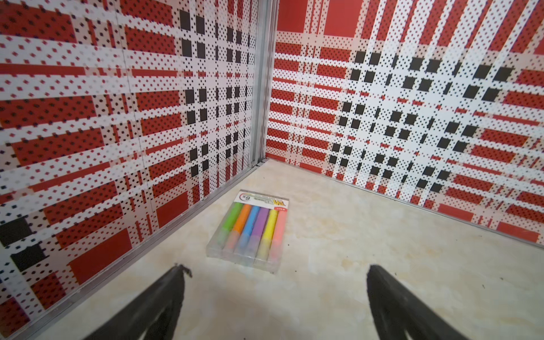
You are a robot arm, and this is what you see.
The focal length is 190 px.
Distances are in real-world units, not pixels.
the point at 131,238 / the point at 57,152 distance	16.0 centimetres
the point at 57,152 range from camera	19.9 centimetres
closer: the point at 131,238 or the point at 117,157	the point at 117,157
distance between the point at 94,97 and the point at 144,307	24.5 centimetres
